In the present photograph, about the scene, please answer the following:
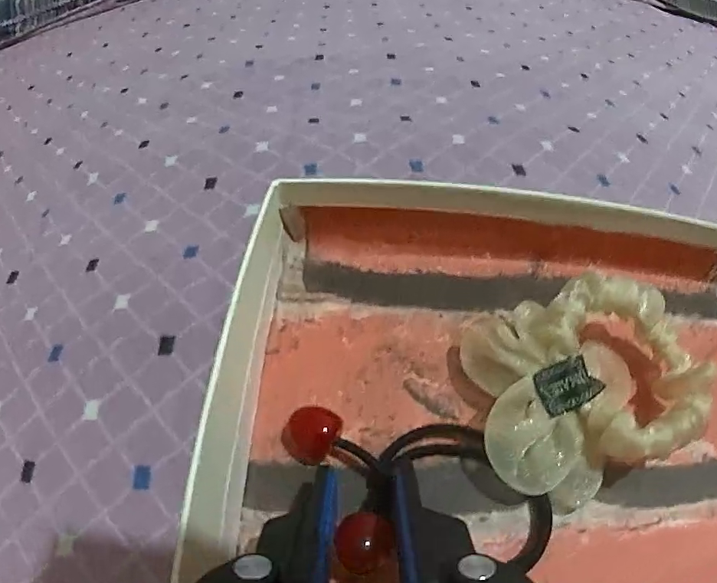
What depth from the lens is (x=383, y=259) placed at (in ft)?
0.600

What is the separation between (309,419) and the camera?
130mm

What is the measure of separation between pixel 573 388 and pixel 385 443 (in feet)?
0.193

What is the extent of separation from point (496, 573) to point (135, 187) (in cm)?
24.0

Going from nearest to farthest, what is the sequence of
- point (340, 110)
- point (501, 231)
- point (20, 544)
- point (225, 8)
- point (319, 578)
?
point (319, 578) < point (20, 544) < point (501, 231) < point (340, 110) < point (225, 8)

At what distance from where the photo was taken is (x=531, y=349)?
13.3cm

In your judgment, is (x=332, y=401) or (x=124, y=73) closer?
(x=332, y=401)

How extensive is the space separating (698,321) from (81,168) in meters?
0.343

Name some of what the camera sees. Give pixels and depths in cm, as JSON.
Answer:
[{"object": "cream satin scrunchie", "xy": [590, 379], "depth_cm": 12.8}, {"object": "purple diamond-patterned bed", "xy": [53, 234], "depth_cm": 21.2}]

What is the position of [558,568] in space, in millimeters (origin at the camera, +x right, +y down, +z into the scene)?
(58, 77, 109)

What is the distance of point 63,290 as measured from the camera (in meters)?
0.185

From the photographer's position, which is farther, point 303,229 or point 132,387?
point 303,229

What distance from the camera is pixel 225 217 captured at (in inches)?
8.17

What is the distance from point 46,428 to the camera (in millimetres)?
141

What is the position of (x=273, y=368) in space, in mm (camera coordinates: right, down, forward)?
(-28, 25, 153)

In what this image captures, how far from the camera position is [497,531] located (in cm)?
11.7

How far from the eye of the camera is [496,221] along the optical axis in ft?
0.568

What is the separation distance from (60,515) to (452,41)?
0.411 metres
